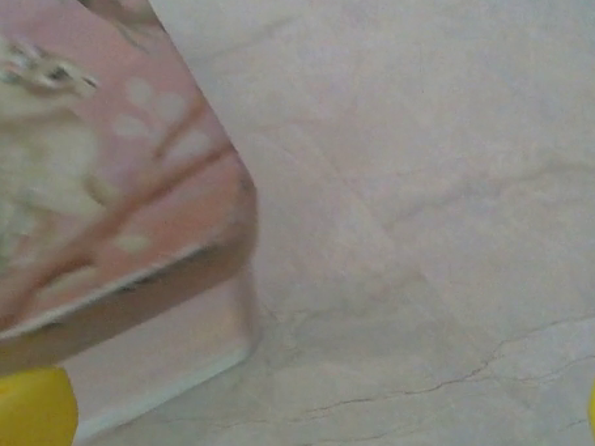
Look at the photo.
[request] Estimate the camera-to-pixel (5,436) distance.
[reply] 7.9 cm.
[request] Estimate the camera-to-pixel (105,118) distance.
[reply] 11.3 cm.
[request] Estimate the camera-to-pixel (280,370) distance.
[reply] 17.3 cm.
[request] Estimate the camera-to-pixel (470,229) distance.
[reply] 20.2 cm.
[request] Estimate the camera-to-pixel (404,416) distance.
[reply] 16.6 cm.
